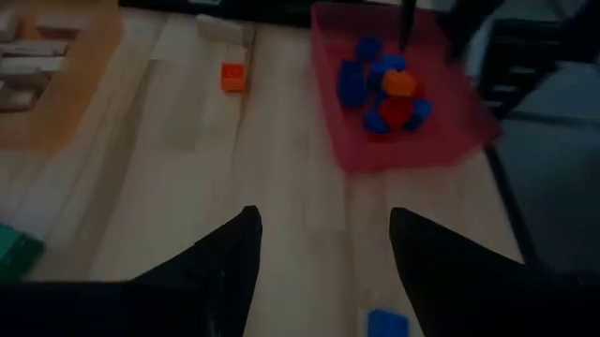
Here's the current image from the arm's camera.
Distance of the point at column 413, row 147 relative to the point at column 14, row 239 in cm? No need to be exact. As the crow flies, the point at column 14, row 239 to the point at column 413, row 147 is 38 cm.
Distance of the point at column 367, row 90 relative to the point at column 78, row 42 in cm? No need to be exact. As the crow flies, the point at column 78, row 42 to the point at column 367, row 90 is 36 cm.
Distance of the point at column 347, row 51 relative to the point at column 38, row 61 in cm? No need to be exact. As the crow flies, the point at column 38, row 61 to the point at column 347, row 51 is 41 cm.
Depth of the point at column 28, row 93 from the viewer in cm? No need to be exact. The z-distance from the camera to the point at column 28, row 93 is 34 cm.
Hey, which is nearer the camera, the point at column 367, row 90 or the point at column 413, row 147? Between the point at column 367, row 90 and the point at column 413, row 147, the one closer to the camera is the point at column 413, row 147.
If I'm looking through this camera, how far away is the point at column 38, row 61 in cm? No need to be exact. Looking through the camera, the point at column 38, row 61 is about 36 cm away.
what depth is the point at column 347, row 51 at
(Unit: cm) No need to be exact. The distance from the camera to the point at column 347, row 51 is 48 cm.
